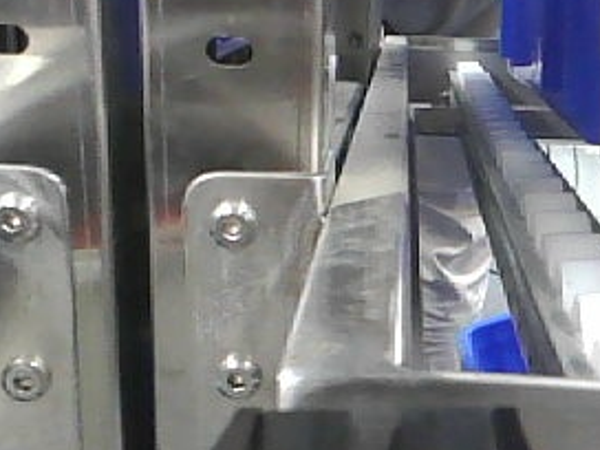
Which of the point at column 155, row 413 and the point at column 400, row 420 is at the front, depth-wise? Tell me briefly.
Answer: The point at column 400, row 420, it seems.
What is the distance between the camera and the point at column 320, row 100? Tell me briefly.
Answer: It's about 291 millimeters away.
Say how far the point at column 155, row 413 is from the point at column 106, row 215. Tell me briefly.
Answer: Just about 64 millimeters.
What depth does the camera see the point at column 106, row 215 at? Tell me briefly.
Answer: Close to 297 millimeters.
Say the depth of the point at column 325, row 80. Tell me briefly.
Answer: About 289 millimeters from the camera.
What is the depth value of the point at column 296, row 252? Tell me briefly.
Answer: 303 millimeters.
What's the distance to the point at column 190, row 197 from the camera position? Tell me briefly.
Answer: Its depth is about 298 millimeters.
